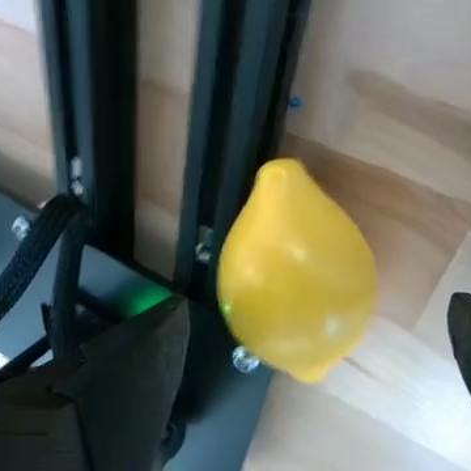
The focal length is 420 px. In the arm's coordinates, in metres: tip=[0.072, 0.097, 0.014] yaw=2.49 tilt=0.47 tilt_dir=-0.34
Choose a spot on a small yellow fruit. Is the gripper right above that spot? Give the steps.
Small yellow fruit: at (298, 267)
Spot straight below the gripper: (310, 310)
Gap right in the picture ≈ -0.005 m
Gap up in the picture ≈ 0.011 m
Picture right, in the arm's axes = (cos(yaw), sin(yaw)) = (cos(2.49), sin(2.49)) = (-0.795, 0.606)
Picture up, in the arm's axes = (-sin(yaw), cos(yaw)) = (-0.606, -0.795)
Move = gap right × picture right + gap up × picture up = -0.005 × (-0.795, 0.606) + 0.011 × (-0.606, -0.795) = (-0.003, -0.012) m
New position = tip + move = (0.072, 0.097) + (-0.003, -0.012) = (0.069, 0.085) m
Length of the move = √((-0.003)² + (-0.012)²) = 0.012 m
Lined up (within 0.02 m)? 0.012 < 0.02, so yes
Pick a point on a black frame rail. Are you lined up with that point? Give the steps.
Black frame rail: at (226, 119)
Spot straight below the gripper: (310, 310)
Gap right in the picture ≈ -0.033 m
Gap up in the picture ≈ 0.043 m
Picture right, in the arm's axes = (cos(yaw), sin(yaw)) = (cos(2.49), sin(2.49)) = (-0.795, 0.606)
Picture up, in the arm's axes = (-sin(yaw), cos(yaw)) = (-0.606, -0.795)
Move = gap right × picture right + gap up × picture up = -0.033 × (-0.795, 0.606) + 0.043 × (-0.606, -0.795) = (0.000, -0.054) m
New position = tip + move = (0.072, 0.097) + (0.000, -0.054) = (0.072, 0.043) m
Length of the move = √(0.000² + (-0.054)²) = 0.054 m
Lined up (within 0.02 m)? 0.054 ≥ 0.02, so no
